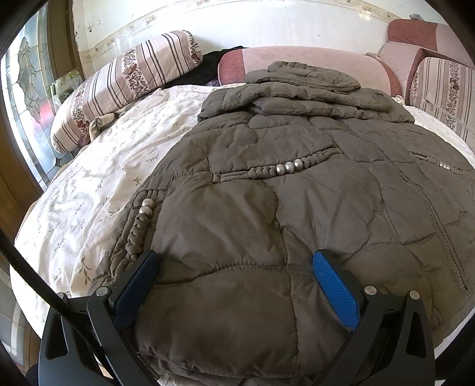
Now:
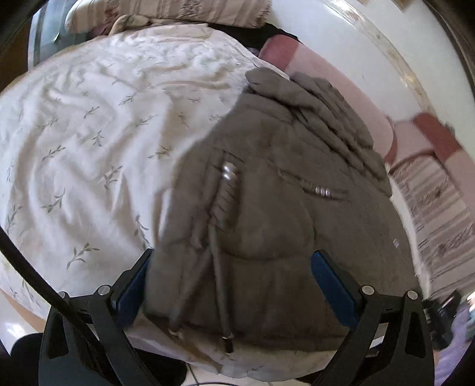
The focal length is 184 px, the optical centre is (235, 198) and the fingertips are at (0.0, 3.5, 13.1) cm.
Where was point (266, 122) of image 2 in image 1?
[199, 137]
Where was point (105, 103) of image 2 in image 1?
[87, 197]
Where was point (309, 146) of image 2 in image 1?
[266, 129]
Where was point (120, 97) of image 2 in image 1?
[94, 189]
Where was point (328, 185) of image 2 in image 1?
[300, 153]
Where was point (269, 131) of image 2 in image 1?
[203, 144]
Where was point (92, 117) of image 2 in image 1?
[80, 211]
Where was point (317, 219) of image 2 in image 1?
[282, 204]
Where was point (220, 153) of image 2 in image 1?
[142, 194]
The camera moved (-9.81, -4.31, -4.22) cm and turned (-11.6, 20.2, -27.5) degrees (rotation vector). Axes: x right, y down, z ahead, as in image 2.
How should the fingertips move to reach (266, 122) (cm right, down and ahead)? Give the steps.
Match in image 1: (199, 137)
Lens distortion: small
With the camera's turn undone = (199, 137) rotated by (11.6, -20.2, 27.5) degrees = (170, 53)
Shift in x = 170 - 266 = -96 px
Pixels from centre = 170 - 235 = -65 px
Depth = (focal length * move right - pixels from centre * move ahead) / shift = (184 * (-9.81) - (-65) * (-4.22)) / (-96) = (-1805.04 - 274.3) / (-96) = -2079.34 / (-96) = 21.7 cm
Right of the camera: about 3.9 cm
Down from the camera: about -9.7 cm
Offset = (right, down, depth) - fingertips = (3.9, -9.7, 21.7) - (0.0, 3.5, 13.1) = (3.9, -13.2, 8.6) cm
If I closed now, would that point be between the fingertips? no
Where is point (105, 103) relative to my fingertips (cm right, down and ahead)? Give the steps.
Match in image 1: (87, 197)
Lens distortion: too large to triangulate
Depth by eye: about 15.2 cm
Right of the camera: about -15.3 cm
Down from the camera: about -11.2 cm
Offset = (right, down, depth) - fingertips = (-15.3, -11.2, 15.2) - (0.0, 3.5, 13.1) = (-15.3, -14.7, 2.1) cm
If I closed now, would that point be between the fingertips? no
